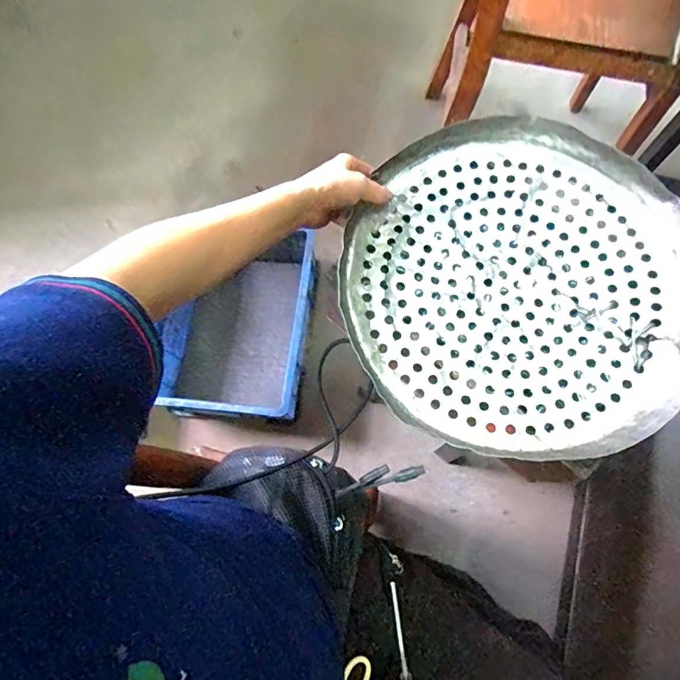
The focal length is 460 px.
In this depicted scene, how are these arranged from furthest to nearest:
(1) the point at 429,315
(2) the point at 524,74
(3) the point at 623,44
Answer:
(2) the point at 524,74
(3) the point at 623,44
(1) the point at 429,315

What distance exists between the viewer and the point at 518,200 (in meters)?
0.546

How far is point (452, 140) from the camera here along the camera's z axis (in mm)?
561

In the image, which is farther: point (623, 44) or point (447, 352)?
point (623, 44)

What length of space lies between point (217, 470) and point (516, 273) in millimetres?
409

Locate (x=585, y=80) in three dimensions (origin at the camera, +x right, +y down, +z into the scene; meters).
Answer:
(0.628, -0.658, 1.193)

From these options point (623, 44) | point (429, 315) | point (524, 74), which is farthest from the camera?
point (524, 74)

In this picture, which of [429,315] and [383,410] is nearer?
[429,315]

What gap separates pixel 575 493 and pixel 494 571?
0.227 m

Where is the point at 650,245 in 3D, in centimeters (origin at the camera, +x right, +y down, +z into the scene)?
(34.8, -10.4, 51.2)

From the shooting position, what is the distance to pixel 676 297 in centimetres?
48.1

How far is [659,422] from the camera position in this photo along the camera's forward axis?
0.434m

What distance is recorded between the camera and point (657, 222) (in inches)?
20.17

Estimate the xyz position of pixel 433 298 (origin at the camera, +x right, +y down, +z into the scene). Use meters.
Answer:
(0.104, -0.046, 0.512)

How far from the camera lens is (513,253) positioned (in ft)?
1.762

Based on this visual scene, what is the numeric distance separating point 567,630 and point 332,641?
62.3cm

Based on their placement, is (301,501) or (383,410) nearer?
(301,501)

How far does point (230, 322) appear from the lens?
110.9 centimetres

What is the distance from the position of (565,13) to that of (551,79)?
1.625 ft

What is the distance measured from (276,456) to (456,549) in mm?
598

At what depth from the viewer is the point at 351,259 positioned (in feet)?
1.661

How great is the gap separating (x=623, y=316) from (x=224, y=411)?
658mm

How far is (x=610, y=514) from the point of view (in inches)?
34.32
